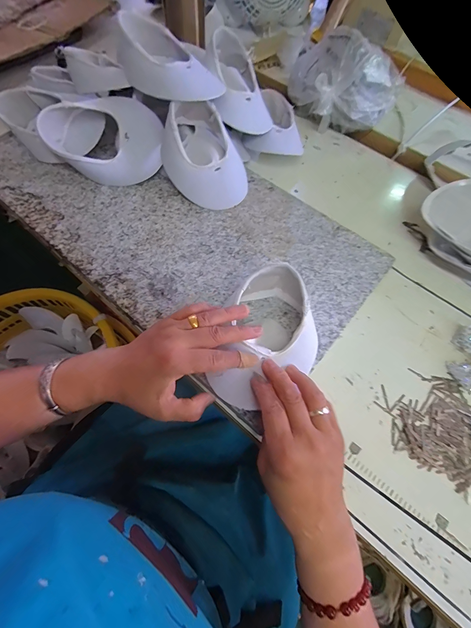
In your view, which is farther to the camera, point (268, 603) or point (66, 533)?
point (268, 603)

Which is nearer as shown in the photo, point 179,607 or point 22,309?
point 179,607

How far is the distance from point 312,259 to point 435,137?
0.40 metres

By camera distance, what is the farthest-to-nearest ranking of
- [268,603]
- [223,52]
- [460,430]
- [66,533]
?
[223,52]
[268,603]
[460,430]
[66,533]

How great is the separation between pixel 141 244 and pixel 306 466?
327 mm

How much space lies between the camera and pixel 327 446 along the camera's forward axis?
9.91 inches

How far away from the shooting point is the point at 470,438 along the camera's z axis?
0.32 m

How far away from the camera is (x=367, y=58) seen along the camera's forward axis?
45.8 cm

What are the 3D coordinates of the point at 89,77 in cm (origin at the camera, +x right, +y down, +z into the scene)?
(-21.8, -35.3, 43.4)

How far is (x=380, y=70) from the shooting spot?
1.572 feet

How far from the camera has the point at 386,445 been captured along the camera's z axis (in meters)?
0.32

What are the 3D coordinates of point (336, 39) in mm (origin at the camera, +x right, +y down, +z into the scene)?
(167, -455, 480)

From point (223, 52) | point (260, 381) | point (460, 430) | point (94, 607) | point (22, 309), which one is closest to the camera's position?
point (94, 607)

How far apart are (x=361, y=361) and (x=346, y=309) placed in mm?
67

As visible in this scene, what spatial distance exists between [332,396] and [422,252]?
27.7cm

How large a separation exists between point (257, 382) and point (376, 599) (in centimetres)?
100.5

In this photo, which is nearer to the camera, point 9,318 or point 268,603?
point 268,603

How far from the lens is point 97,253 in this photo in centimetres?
38.4

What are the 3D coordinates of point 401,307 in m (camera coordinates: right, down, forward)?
(0.226, -0.009, 0.396)

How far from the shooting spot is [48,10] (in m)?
0.62

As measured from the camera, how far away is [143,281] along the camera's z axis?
367 millimetres

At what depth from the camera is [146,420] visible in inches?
19.14

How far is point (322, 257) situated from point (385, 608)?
40.78 inches
